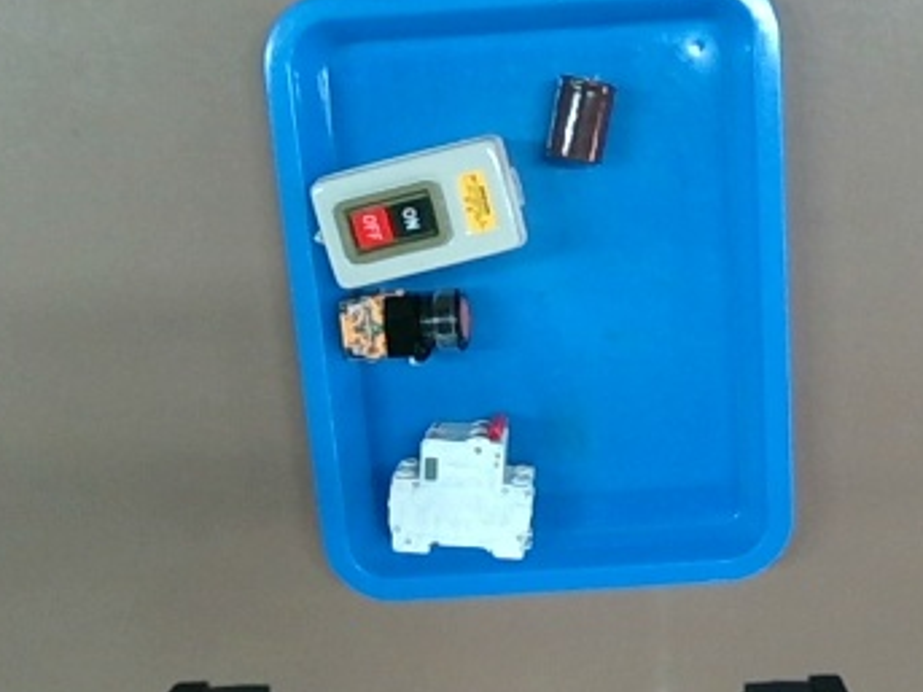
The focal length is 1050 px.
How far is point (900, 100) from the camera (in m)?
0.558
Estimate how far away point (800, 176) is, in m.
0.567
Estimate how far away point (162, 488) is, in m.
0.610
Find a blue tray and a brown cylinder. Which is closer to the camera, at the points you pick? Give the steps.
Blue tray: at (633, 359), depth ≈ 58.9 cm
Brown cylinder: at (585, 100), depth ≈ 53.4 cm
Compare the depths: 53.4 < 58.9
Answer: brown cylinder
